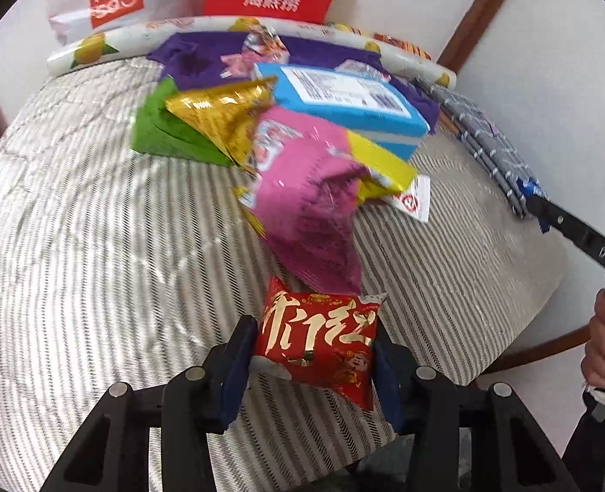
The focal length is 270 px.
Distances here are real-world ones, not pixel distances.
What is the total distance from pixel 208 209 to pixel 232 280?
0.053 m

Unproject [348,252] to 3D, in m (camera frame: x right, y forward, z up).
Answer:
(0.025, 0.146, -0.003)

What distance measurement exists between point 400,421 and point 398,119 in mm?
225

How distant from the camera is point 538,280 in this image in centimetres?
25.7

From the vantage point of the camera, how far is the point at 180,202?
169mm

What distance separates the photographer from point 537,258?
0.282 metres

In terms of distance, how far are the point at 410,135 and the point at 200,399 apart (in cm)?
25.6

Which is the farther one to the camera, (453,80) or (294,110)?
(453,80)

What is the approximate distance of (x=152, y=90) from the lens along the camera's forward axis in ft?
0.776

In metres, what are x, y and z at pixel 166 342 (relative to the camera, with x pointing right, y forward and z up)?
(-0.073, 0.123, -0.050)

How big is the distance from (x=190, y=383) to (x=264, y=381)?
2.69 inches

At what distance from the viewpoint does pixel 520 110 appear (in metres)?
0.464

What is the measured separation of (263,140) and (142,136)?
4.11 inches

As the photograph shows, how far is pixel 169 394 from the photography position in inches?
2.42

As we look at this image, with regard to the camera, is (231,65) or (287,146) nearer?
(287,146)

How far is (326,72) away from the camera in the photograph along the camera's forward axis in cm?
21.6

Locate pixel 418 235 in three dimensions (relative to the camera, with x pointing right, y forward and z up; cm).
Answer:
(9.9, 21.6, 1.0)

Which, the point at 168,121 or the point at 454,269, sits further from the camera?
the point at 454,269

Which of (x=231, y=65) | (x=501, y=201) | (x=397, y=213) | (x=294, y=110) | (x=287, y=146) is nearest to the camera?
(x=287, y=146)

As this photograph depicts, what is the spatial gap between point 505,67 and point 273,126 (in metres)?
0.771

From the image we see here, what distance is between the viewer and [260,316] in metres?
0.146

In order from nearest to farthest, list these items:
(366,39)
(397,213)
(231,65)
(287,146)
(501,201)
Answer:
1. (287,146)
2. (397,213)
3. (231,65)
4. (501,201)
5. (366,39)

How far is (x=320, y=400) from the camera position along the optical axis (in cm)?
12.9
